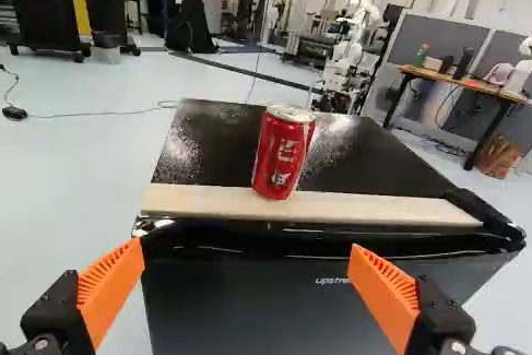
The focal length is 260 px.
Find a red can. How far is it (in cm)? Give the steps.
Location: (287, 128)
Edge pixels: (257, 147), (304, 157)
Span in the image = √((304 - 257)² + (157 - 147)²) = 48 px
Actual span ≈ 5.4 cm
Distance from the camera = focal length · actual span / span in the image = 260 · 5.4 / 48 = 29.2 cm
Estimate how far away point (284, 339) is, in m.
0.391
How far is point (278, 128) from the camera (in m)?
0.280
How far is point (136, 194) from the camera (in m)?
1.515
